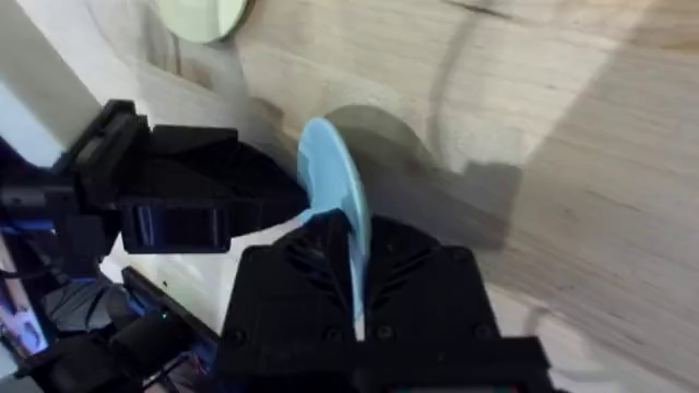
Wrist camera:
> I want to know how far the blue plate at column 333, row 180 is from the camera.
207 mm
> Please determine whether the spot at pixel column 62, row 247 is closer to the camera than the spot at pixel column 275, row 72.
Yes
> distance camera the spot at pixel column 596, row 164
168 mm
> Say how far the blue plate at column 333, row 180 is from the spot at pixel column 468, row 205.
72 mm
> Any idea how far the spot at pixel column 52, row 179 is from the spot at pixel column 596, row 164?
236 mm
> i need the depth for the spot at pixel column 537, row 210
190 mm
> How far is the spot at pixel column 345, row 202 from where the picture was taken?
188 mm
